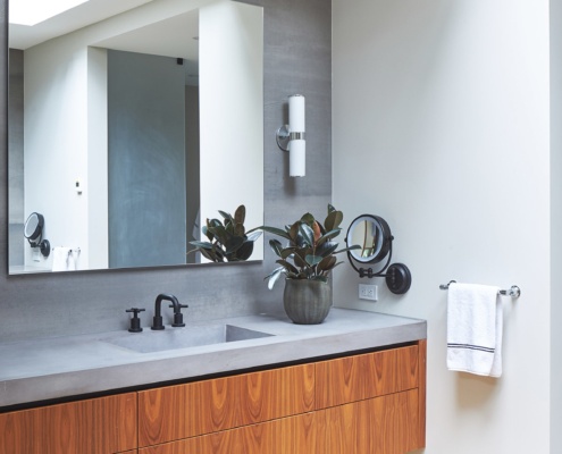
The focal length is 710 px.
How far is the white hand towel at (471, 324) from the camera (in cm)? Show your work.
Edge pixels: (475, 284), (473, 374)
Physical span ~ 32.8 cm
Apparent span = sqrt((475 - 473)**2 + (374 - 284)**2) = 90 px
Distance = focal length * physical span / apparent span = 710 * 32.8 / 90 = 258.8 cm
